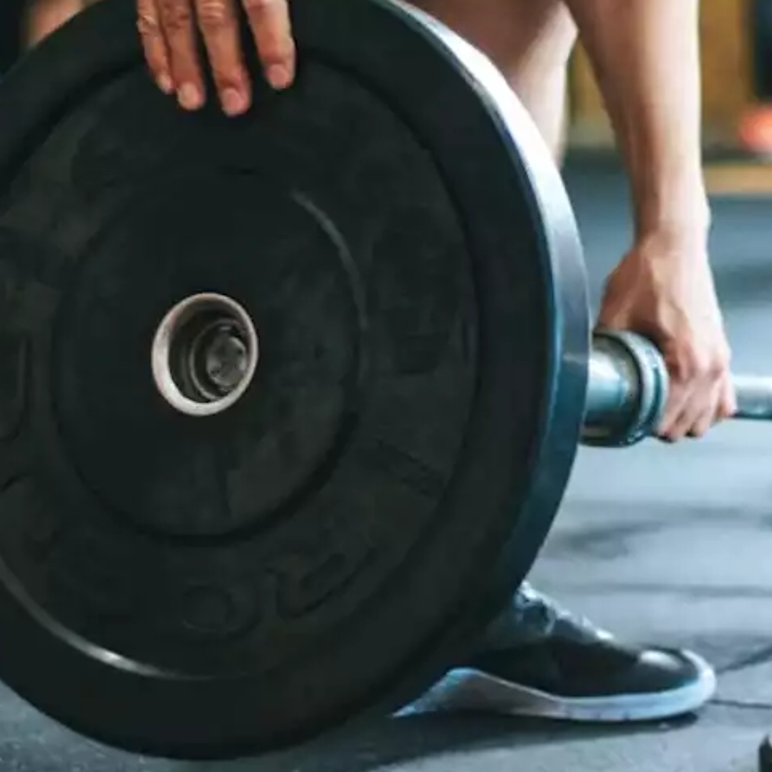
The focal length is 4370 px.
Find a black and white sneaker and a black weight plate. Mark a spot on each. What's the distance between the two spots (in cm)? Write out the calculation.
Black and white sneaker: pixel (568, 674), depth ≈ 290.8 cm
Black weight plate: pixel (334, 402), depth ≈ 243.9 cm
Offset across the image ≈ 24.4 cm
Depth offset = 290.8 - 243.9 = 46.9 cm
Distance = √(offset across the image² + depth offset²) = √(24.4² + 46.9²) = 52.9 cm
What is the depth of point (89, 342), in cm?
252.5
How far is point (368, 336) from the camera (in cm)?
243.3
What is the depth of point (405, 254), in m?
2.421
